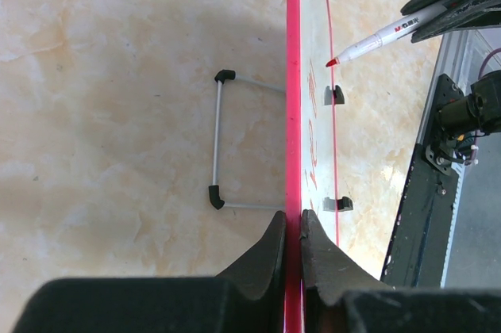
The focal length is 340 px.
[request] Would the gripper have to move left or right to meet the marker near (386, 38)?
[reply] right
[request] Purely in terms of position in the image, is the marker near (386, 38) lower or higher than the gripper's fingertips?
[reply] higher
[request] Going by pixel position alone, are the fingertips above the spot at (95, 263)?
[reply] yes
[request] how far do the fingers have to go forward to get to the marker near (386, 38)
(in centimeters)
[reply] around 11.5 centimeters
